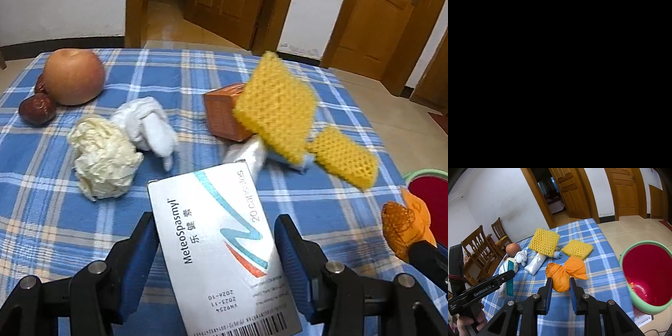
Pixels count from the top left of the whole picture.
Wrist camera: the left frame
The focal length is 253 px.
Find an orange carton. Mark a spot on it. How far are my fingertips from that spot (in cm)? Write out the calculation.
Where the fingertips would meet: pixel (219, 219), depth ≈ 13.1 cm
Orange carton: pixel (223, 115), depth ≈ 23.4 cm
Forward = object depth − fingertip depth = 23.4 − 13.1 = 10.3 cm
Right of the fingertips ≈ 0.4 cm
Down from the fingertips ≈ -6.9 cm
Straight-line distance = √(forward² + right² + down²) = √(10.3² + 0.4² + (-6.9)²) = 12.4 cm
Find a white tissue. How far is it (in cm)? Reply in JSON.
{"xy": [149, 124], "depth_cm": 19.7}
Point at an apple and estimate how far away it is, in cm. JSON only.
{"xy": [73, 77], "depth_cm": 22.7}
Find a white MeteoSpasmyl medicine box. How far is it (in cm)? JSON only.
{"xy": [223, 260], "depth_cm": 10.1}
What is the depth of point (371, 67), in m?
1.90
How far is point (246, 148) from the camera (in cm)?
21.2
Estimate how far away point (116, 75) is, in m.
0.31
